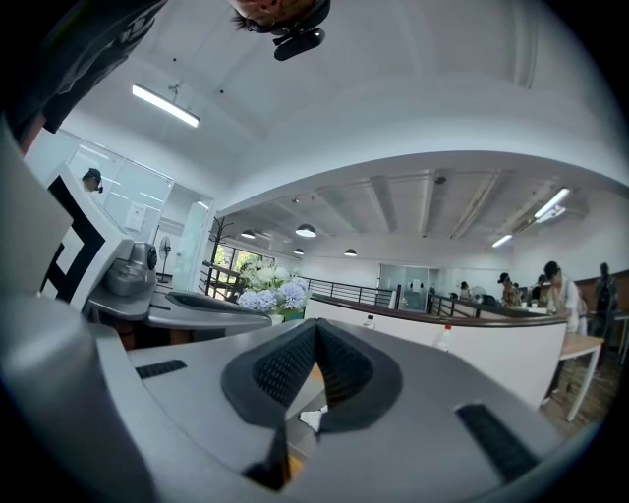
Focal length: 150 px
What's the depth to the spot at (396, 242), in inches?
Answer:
206.7
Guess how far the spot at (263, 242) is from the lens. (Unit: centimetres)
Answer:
596.3
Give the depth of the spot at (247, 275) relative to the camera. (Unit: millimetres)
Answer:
330
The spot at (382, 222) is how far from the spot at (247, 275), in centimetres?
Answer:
507.2
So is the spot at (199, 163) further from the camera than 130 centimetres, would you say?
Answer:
Yes
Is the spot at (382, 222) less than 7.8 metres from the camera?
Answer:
Yes
